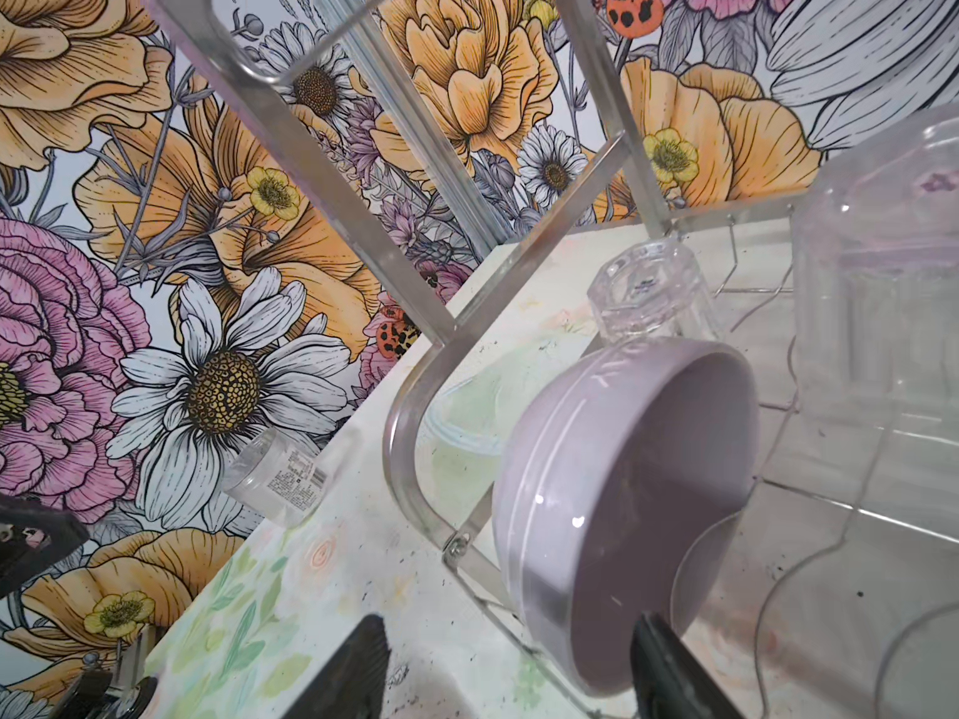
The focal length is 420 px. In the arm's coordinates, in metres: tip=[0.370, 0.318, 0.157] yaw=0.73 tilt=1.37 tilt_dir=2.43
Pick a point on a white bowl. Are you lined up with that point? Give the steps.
White bowl: at (623, 402)
Going straight down, the gripper lands at: (578, 690)
Offset right in the picture ≈ 0.041 m
Offset up in the picture ≈ 0.044 m
Picture right, in the arm's axes = (cos(yaw), sin(yaw)) = (cos(0.73), sin(0.73)) = (0.745, 0.667)
Picture up, in the arm's axes = (-sin(yaw), cos(yaw)) = (-0.667, 0.745)
Move = offset right * picture right + offset up * picture up = 0.041 * (0.745, 0.667) + 0.044 * (-0.667, 0.745) = (0.001, 0.060) m
Goal = tip + move = (0.370, 0.318) + (0.001, 0.060) = (0.371, 0.378) m
Distance to move = sqrt(0.001^2 + 0.060^2) = 0.060 m
Lined up (within 0.02 m)? 0.060 >= 0.02, so no
